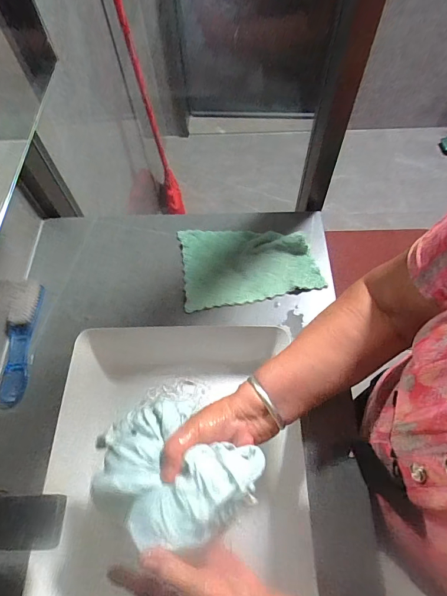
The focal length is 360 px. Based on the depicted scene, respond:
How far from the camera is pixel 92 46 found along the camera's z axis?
91.9 cm

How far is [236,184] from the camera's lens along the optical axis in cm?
160.1

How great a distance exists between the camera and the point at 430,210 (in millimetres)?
1385

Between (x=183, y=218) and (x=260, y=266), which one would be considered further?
(x=183, y=218)

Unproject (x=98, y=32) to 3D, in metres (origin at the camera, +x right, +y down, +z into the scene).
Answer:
(-0.326, -0.693, 0.944)

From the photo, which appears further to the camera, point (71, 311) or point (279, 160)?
point (279, 160)

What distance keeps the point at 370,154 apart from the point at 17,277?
4.496 feet

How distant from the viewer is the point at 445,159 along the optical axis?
1.38 m

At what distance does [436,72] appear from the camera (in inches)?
46.65

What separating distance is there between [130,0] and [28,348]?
1156 mm

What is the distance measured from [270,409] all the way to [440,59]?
129.6cm

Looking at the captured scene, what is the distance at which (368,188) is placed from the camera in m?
1.45

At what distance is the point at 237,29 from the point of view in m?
0.76

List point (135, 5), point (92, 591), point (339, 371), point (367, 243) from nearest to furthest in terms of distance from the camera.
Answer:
point (339, 371)
point (92, 591)
point (135, 5)
point (367, 243)

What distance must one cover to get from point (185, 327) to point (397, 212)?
3.916 feet

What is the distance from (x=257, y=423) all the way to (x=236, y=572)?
146 mm

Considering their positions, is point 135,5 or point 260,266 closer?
point 260,266

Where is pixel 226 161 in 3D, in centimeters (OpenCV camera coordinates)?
(1.2, -61.4, 162.9)

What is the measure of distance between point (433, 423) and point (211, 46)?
94.7 cm

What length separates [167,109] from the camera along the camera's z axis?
1.55 m

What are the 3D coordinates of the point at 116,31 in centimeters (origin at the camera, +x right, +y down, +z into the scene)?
(-29.3, -73.0, 98.9)

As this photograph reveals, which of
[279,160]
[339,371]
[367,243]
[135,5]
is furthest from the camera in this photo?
[279,160]

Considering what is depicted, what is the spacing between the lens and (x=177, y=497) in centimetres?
35.6
